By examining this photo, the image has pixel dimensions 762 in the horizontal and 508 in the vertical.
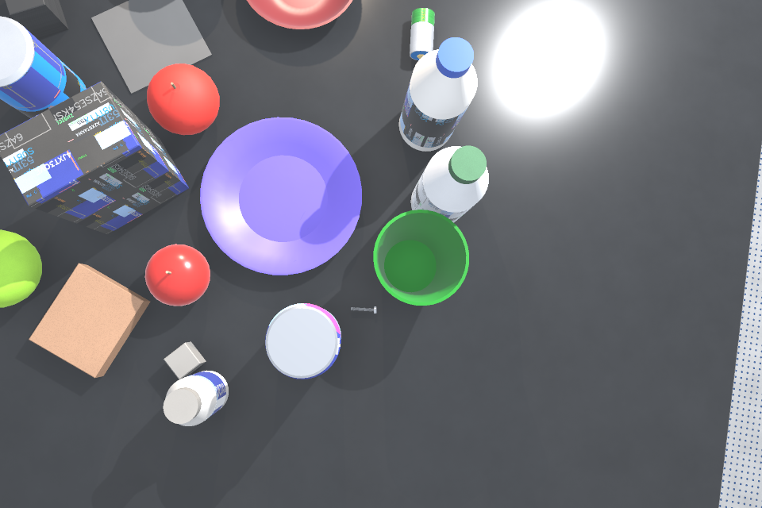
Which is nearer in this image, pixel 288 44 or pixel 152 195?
pixel 152 195

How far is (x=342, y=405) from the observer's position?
63.0cm

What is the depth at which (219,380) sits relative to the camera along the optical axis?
601 millimetres

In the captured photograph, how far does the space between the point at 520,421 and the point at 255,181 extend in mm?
387

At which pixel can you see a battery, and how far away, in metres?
(421, 32), 0.653 metres

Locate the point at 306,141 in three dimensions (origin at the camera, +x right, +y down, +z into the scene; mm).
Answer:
(-81, -122, 645)

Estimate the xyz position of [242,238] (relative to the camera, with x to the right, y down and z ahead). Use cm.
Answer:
(-14.8, -1.6, 63.1)

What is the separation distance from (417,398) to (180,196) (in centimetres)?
33.5

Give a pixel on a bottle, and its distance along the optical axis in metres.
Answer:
(452,182), 0.515 metres

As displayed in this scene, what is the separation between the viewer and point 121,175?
0.517 meters

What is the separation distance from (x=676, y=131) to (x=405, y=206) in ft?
1.083

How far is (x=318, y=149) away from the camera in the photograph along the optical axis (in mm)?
646

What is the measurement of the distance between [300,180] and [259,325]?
0.533 ft

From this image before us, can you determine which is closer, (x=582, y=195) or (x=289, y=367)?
(x=289, y=367)

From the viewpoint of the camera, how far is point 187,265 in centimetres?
58.2

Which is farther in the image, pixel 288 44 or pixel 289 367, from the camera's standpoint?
pixel 288 44

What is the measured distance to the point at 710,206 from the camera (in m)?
0.680

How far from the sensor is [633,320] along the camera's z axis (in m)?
0.660

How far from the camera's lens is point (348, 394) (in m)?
0.631
